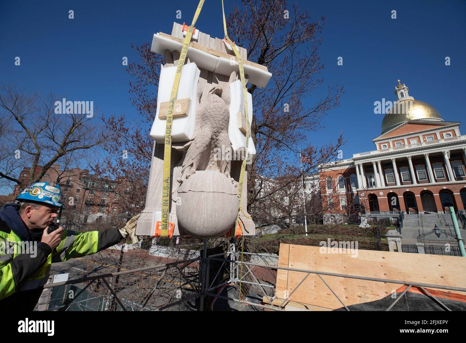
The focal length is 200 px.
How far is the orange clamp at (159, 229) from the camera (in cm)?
222.7
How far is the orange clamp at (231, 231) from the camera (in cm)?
257.6
